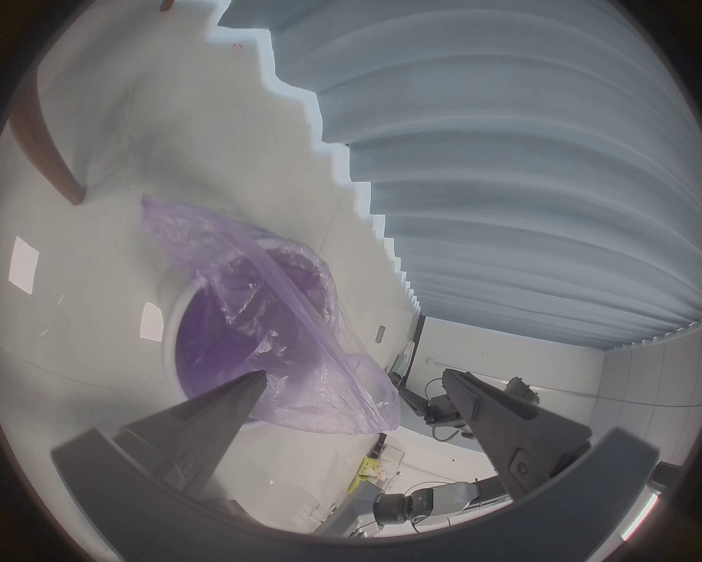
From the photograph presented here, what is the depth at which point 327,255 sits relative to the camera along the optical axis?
64.7 cm

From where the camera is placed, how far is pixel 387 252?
1081mm

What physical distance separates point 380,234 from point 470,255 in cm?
46.9

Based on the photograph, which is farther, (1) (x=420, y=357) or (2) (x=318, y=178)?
(1) (x=420, y=357)

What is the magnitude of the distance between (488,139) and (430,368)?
2.614 metres

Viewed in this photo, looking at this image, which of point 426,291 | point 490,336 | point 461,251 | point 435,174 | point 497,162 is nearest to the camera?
point 497,162

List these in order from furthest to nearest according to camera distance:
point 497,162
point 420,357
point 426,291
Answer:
point 420,357 > point 426,291 > point 497,162

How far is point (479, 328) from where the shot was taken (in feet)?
7.002

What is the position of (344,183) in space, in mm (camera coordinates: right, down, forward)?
(-21, -352, 639)

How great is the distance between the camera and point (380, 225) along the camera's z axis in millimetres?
931

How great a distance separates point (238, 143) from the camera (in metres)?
0.306

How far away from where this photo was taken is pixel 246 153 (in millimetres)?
328

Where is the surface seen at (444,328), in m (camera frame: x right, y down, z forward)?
(1.262, 0.640, 2.381)

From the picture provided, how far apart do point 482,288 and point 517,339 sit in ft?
4.999

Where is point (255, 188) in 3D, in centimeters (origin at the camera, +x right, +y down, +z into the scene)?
(-21.3, -20.7, 37.2)

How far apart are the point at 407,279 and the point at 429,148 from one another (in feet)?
3.797

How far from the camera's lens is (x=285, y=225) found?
47.3 centimetres

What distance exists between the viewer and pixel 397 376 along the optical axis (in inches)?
61.79

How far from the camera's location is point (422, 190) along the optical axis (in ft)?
2.019

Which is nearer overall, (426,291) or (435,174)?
(435,174)

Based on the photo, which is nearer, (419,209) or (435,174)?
(435,174)

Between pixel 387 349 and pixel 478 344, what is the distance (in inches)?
57.81

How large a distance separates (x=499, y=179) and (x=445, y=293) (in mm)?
1229
